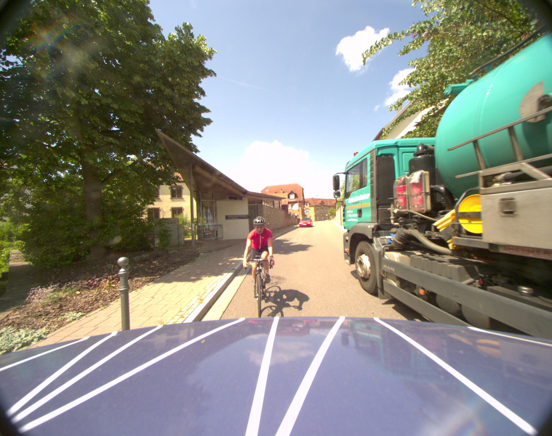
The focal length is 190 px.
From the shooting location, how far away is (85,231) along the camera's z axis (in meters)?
7.50

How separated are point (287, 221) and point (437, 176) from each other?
26592mm

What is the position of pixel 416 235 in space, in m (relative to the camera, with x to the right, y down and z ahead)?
(1.83, 0.20, 2.54)

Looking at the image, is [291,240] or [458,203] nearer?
[458,203]

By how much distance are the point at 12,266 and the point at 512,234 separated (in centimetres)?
1722

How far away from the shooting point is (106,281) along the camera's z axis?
2.03 metres

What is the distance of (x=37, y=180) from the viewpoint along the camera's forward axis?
10250 mm

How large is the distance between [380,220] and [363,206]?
61cm

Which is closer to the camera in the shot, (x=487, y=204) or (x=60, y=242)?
(x=487, y=204)

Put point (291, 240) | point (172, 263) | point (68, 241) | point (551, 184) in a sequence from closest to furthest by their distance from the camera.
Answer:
point (551, 184) < point (172, 263) < point (68, 241) < point (291, 240)

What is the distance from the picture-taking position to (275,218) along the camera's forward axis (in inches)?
896

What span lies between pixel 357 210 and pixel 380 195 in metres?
0.90

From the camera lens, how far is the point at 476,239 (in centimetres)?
185

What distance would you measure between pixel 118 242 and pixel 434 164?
10.2 m

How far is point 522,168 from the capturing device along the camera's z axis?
159 cm

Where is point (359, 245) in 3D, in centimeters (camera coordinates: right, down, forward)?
(161, 50, 377)

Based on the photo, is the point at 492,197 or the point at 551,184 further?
the point at 492,197

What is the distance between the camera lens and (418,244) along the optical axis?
8.48ft

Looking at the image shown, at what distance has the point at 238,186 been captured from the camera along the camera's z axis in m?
12.0

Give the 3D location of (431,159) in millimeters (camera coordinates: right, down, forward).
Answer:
(2408, -947, 3018)

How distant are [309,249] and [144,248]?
9.11m

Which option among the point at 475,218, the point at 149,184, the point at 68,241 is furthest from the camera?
the point at 149,184

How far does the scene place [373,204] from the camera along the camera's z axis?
3491 millimetres
